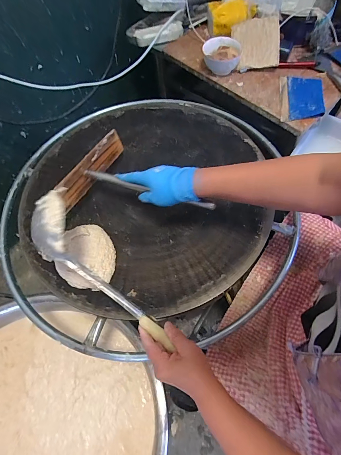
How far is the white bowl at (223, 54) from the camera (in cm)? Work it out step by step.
Edges: (221, 36), (221, 76)
Real size ~ 12.6 cm
Size in the image = 76 - 36 = 40 px
Focal length ~ 260 px
Distance from the camera = focal length * real size / size in the image = 260 * 12.6 / 40 = 81.9 cm
